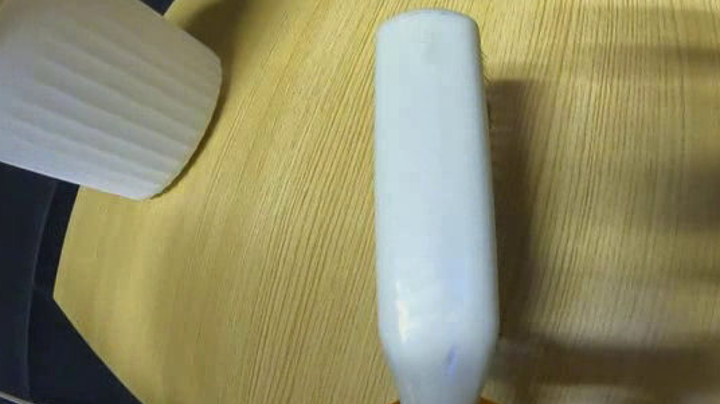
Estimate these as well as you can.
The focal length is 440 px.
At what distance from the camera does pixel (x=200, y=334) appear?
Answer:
I'd estimate 27.9 centimetres.
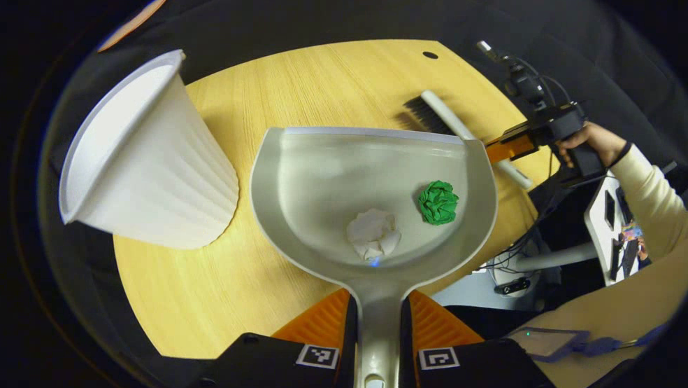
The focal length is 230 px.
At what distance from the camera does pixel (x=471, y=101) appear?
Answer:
I'd estimate 47.9 centimetres.
